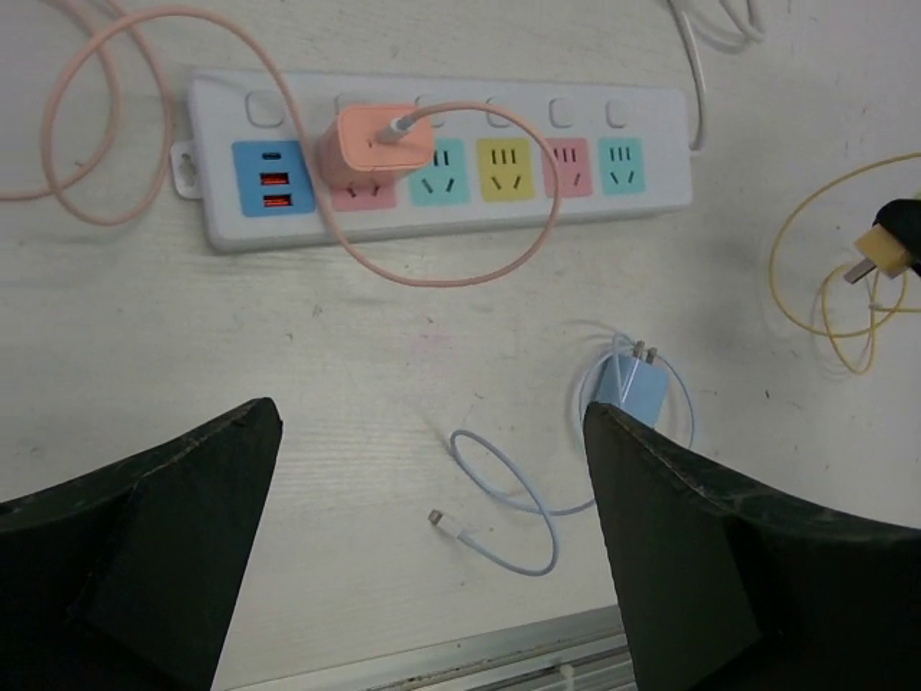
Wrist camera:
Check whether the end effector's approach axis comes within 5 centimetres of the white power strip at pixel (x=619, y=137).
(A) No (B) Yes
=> A
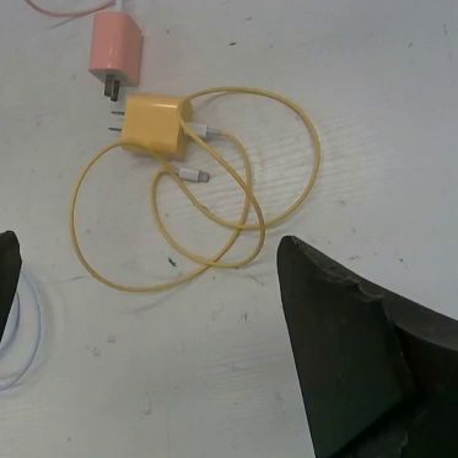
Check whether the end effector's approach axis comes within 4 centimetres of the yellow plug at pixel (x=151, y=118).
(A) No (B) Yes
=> A
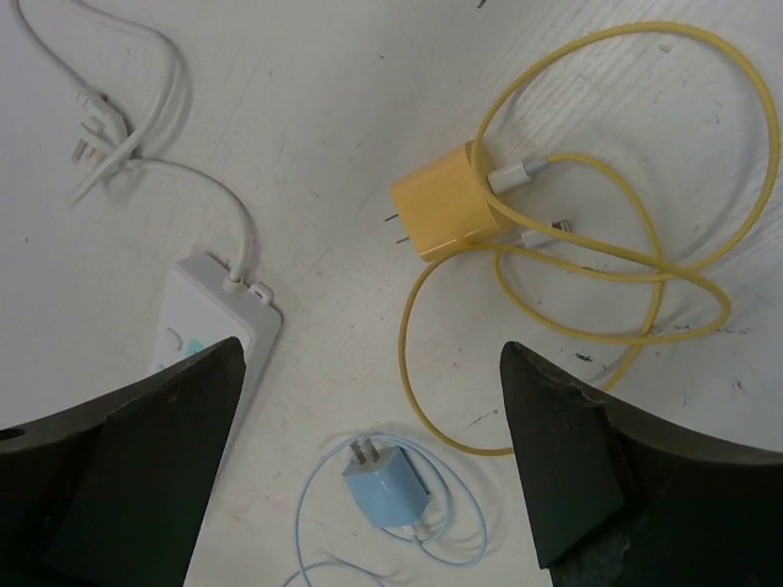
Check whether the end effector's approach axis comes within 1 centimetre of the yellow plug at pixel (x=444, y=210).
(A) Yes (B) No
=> B
